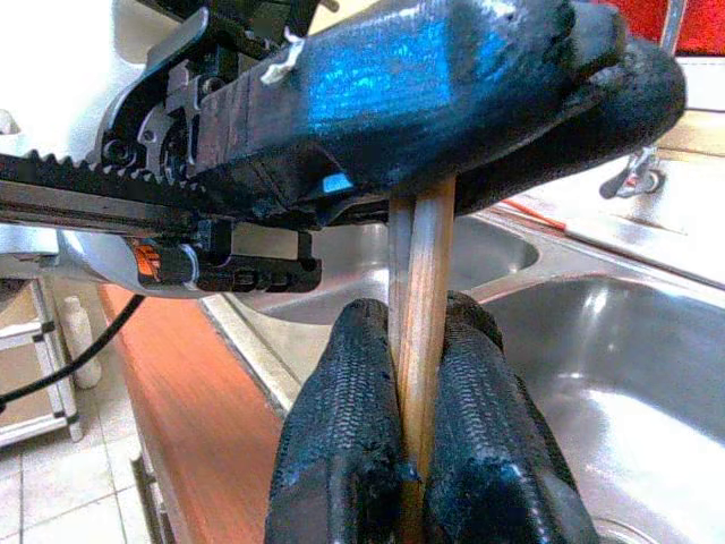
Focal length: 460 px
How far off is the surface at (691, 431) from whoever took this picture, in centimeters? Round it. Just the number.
44
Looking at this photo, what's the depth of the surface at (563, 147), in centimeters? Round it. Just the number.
7
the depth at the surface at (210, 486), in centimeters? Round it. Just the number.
25
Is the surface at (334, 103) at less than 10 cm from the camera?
yes
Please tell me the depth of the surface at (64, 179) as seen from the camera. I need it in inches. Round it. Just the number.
3
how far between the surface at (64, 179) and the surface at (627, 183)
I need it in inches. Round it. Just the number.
21
